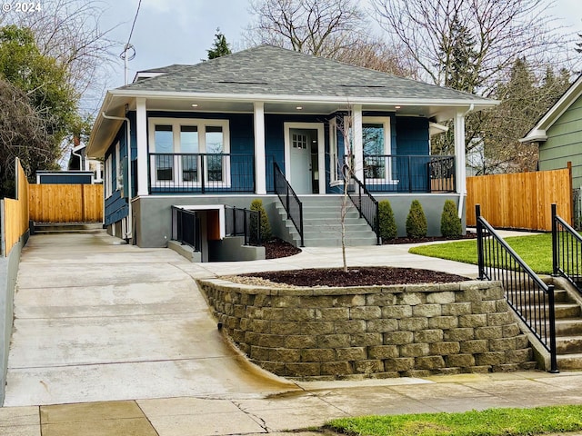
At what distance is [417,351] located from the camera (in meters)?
8.05

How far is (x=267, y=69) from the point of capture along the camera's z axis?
813 inches

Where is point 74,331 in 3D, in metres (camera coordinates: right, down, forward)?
(-2.71, 1.41, 8.71)

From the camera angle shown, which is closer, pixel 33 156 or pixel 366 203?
pixel 366 203

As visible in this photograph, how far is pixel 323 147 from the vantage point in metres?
20.8

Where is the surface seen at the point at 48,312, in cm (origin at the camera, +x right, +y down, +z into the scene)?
(-324, 127, 932)

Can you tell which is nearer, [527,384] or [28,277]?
[527,384]

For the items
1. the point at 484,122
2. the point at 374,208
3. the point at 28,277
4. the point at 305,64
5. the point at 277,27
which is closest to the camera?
the point at 28,277

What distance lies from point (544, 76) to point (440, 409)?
1197 inches

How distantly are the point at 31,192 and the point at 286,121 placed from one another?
1404 centimetres

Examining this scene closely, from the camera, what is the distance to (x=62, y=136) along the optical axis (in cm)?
2961

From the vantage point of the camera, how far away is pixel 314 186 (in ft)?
69.1

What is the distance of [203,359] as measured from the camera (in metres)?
8.12

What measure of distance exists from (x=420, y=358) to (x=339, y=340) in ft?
3.30

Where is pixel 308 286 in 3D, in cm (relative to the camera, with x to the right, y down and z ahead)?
(23, 88, 896)

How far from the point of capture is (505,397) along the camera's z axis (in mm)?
6828

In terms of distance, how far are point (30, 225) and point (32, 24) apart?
12.3 metres

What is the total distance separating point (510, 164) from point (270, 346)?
33.2 m

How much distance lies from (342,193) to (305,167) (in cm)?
169

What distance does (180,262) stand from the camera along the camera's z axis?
43.9 ft

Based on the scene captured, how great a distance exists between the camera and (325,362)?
778cm

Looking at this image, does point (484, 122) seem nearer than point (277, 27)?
Yes

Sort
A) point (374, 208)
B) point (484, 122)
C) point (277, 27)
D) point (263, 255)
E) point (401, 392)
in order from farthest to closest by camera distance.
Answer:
point (277, 27), point (484, 122), point (374, 208), point (263, 255), point (401, 392)
